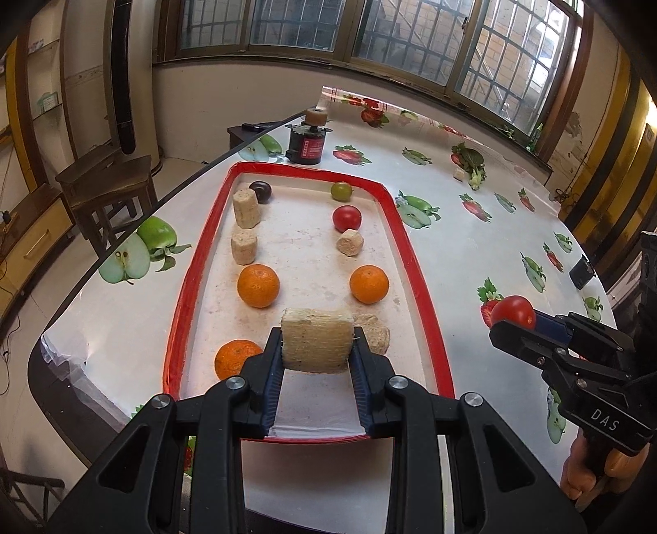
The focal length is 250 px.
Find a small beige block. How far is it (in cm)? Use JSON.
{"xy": [245, 203], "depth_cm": 24.2}
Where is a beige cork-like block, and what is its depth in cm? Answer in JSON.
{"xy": [242, 240], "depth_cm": 21.7}
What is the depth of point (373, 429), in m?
0.067
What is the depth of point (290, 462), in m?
0.135
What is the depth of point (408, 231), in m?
0.323
